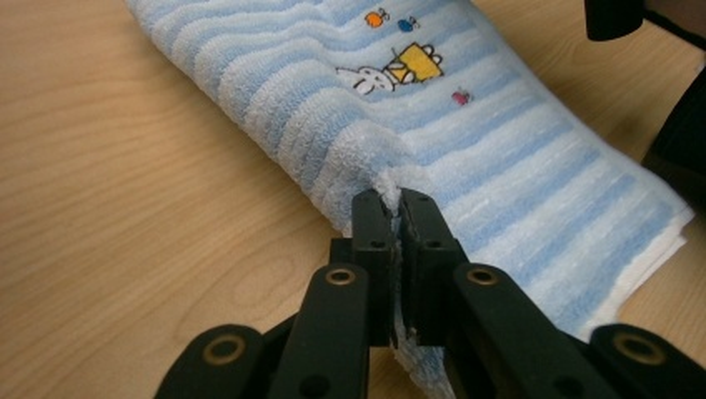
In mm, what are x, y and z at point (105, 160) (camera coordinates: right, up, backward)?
(-100, 16, -145)

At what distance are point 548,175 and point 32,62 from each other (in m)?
0.249

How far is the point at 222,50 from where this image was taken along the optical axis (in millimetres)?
154

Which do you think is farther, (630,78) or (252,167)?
(630,78)

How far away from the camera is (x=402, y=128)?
170mm

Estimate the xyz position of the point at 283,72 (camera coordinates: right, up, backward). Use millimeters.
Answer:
(-27, 50, -142)

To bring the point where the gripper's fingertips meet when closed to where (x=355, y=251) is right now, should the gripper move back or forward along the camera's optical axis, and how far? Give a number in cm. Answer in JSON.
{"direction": "back", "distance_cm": 3.5}

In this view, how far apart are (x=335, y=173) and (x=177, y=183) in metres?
0.068

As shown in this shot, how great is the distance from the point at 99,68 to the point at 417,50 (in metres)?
0.160

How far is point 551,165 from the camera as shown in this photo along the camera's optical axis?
17.3cm

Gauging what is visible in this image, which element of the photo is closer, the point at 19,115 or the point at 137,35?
the point at 19,115

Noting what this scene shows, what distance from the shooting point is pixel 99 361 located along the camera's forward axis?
0.106 metres

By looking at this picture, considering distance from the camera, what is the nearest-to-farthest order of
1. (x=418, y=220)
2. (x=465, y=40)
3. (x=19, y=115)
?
1. (x=418, y=220)
2. (x=19, y=115)
3. (x=465, y=40)

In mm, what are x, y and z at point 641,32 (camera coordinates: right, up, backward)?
(223, 130, -277)

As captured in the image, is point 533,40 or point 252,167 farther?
point 533,40

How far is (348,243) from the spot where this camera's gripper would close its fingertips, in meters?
0.026

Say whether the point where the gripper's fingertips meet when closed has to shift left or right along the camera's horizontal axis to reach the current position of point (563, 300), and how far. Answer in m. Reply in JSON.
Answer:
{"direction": "right", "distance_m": 0.066}

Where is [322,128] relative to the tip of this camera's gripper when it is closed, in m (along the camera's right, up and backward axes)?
(-0.020, 0.031, -0.006)

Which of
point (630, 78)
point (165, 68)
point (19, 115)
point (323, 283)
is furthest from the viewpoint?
point (630, 78)

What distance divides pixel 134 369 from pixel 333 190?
8.1 centimetres

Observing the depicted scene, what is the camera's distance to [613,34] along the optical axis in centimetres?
18.9

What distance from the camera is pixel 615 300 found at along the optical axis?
0.131 meters

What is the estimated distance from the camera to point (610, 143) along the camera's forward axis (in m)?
0.198

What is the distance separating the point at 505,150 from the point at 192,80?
156 mm

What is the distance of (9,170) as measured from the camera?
0.137m

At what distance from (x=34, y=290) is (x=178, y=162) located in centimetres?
6.4

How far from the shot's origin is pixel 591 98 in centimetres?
21.9
